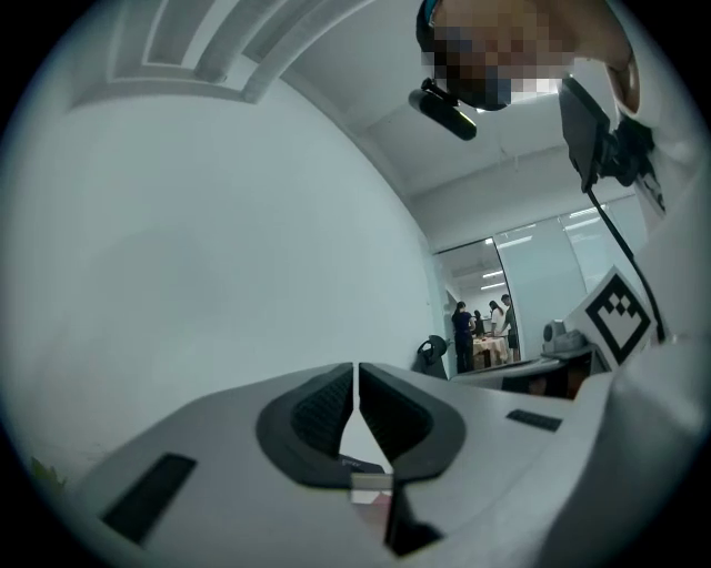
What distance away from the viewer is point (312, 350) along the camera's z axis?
448mm

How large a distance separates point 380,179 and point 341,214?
3.292 feet

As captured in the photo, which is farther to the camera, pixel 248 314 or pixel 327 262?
pixel 327 262

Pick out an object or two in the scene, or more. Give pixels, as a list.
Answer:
- pale wall (199, 243)

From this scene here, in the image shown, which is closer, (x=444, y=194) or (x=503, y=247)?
(x=503, y=247)

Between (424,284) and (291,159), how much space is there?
1583mm

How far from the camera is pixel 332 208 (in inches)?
27.44

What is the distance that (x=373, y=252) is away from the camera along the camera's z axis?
2.981ft

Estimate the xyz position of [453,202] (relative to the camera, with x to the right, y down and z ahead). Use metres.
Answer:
(1.624, -1.333, 2.433)

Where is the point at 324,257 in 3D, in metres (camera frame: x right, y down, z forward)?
(-0.116, -0.083, 0.582)

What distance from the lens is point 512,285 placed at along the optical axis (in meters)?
1.983

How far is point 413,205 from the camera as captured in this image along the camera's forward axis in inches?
110.19

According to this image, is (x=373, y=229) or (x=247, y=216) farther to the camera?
(x=373, y=229)

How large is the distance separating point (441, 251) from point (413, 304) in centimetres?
172.3

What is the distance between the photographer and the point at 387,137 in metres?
1.830

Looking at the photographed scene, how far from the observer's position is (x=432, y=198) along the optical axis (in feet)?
8.621

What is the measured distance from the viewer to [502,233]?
2068 mm

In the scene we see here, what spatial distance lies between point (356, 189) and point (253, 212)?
0.718 m
